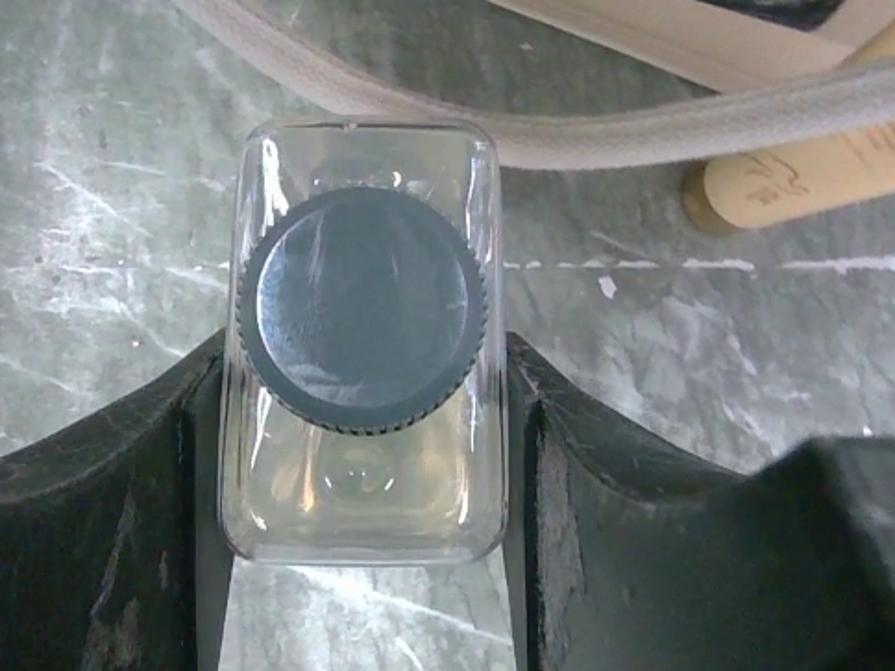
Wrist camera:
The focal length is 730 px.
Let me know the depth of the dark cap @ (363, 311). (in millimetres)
About 100 millimetres.
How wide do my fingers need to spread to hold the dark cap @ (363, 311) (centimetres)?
About 3.4 centimetres.
